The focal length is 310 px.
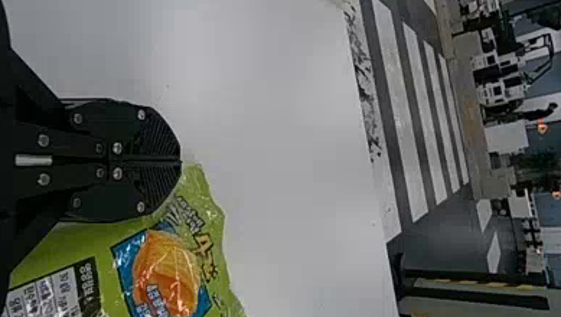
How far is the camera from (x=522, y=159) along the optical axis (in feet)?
41.046

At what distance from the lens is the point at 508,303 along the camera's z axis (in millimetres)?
1756

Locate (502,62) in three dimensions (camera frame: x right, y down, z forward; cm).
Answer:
(580.2, -251.0, 816.8)

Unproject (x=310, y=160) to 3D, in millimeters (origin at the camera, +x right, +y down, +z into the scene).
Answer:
(38, 3, 400)

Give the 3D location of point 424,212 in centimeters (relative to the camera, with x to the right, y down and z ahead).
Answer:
(149.2, 56.1, 324.4)

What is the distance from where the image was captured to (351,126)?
0.502 meters

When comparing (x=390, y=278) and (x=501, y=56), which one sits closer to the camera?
(x=390, y=278)

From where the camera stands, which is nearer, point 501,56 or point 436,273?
point 436,273

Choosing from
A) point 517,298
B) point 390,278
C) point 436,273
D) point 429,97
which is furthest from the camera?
point 429,97

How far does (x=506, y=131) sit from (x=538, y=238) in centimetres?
775.7

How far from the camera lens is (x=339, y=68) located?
1.656ft

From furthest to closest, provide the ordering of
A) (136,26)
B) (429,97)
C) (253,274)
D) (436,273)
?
(429,97) → (436,273) → (253,274) → (136,26)

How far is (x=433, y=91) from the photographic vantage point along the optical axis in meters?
4.443

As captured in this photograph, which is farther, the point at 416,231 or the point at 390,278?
the point at 416,231

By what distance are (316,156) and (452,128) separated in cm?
537.9

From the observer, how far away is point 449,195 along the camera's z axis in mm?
4163

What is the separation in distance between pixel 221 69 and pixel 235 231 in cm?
15.8

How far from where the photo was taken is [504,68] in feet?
26.314

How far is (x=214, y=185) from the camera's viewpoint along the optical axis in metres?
0.280

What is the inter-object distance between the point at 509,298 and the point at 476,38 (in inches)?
214.97

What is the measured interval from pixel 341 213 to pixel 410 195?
9.223 feet

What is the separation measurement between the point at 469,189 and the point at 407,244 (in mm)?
3458

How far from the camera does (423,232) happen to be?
311.0 cm
